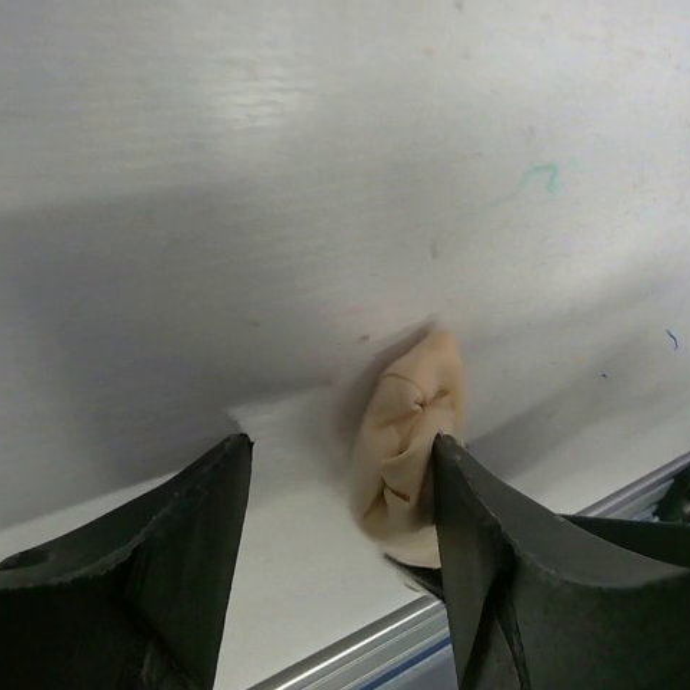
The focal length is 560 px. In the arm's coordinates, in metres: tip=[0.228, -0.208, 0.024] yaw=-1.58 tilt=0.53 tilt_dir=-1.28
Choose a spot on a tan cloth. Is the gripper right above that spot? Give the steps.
Tan cloth: pixel (416, 403)
Going straight down, the gripper lands at: (316, 405)
Error right in the image ≈ 0.024 m
Error up in the image ≈ 0.002 m
Image right, in the arm's axes = (cos(yaw), sin(yaw)) = (cos(-1.58), sin(-1.58)) = (-0.009, -1.000)
Image up, in the arm's axes = (-sin(yaw), cos(yaw)) = (1.000, -0.009)
Move = error right × image right + error up × image up = 0.024 × (-0.009, -1.000) + 0.002 × (1.000, -0.009) = (0.002, -0.024) m
New position = tip + move = (0.228, -0.208) + (0.002, -0.024) = (0.230, -0.232) m
Length of the move = √(0.002² + (-0.024)²) = 0.024 m
Lined up (within 0.02 m)? 0.024 ≥ 0.02, so no
